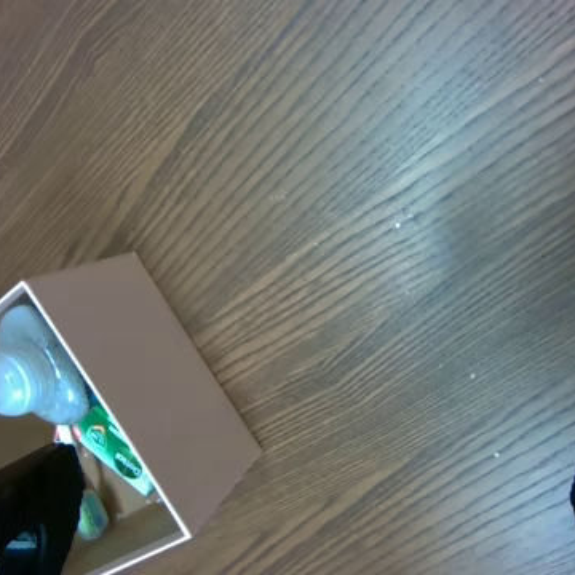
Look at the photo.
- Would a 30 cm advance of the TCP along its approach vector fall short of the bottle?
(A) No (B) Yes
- A
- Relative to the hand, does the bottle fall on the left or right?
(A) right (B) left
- B
